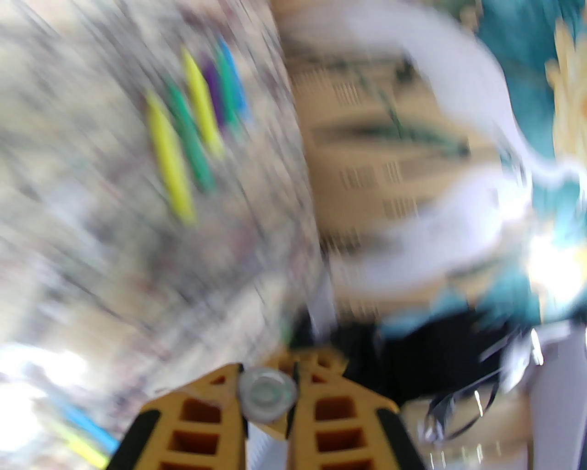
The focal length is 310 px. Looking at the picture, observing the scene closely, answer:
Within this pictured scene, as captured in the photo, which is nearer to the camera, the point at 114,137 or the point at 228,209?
the point at 114,137

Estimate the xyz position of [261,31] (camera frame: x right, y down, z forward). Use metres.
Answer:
(-0.009, -0.351, 0.471)

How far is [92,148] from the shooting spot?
0.20 meters

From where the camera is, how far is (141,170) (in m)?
0.24

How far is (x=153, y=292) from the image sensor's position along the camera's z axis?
25.1 centimetres

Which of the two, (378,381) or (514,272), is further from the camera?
(514,272)

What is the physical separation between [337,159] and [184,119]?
0.46 metres

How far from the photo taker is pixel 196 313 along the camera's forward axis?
0.30 meters

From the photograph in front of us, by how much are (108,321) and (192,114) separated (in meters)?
0.22

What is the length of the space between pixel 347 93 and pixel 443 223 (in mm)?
369

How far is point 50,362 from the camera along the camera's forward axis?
0.492 ft

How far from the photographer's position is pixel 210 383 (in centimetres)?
7.5

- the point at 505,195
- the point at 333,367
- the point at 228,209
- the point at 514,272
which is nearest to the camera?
the point at 333,367

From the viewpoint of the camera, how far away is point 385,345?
0.612 ft

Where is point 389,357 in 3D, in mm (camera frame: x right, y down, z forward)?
(83, 89, 180)

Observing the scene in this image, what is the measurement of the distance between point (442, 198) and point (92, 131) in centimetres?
67.1

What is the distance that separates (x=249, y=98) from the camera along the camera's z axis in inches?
16.68
